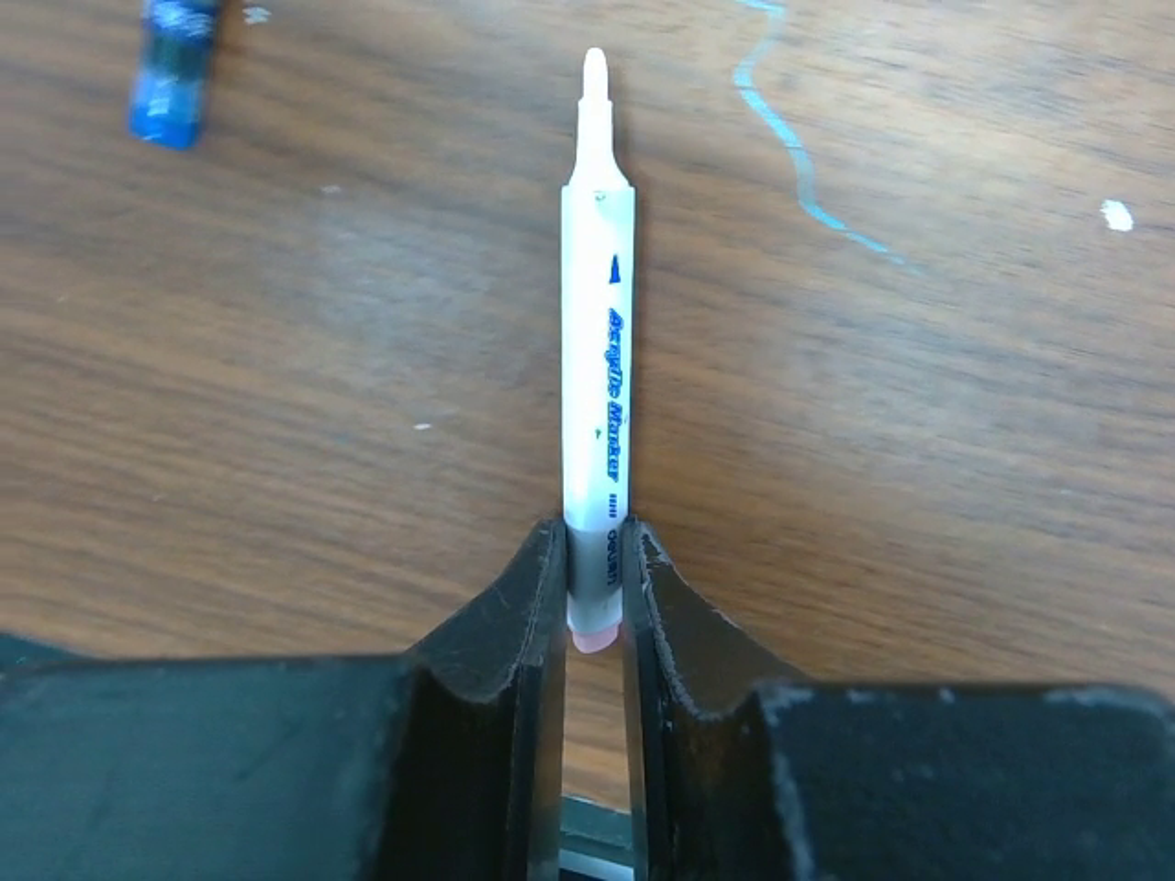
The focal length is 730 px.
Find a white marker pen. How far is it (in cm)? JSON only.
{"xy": [597, 193], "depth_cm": 12.1}
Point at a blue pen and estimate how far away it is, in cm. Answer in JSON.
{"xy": [166, 81], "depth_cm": 12.2}
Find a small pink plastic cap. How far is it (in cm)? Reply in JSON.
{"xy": [590, 643], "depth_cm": 14.8}
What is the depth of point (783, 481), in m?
0.145
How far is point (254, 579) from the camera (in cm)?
16.8
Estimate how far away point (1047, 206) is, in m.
0.121
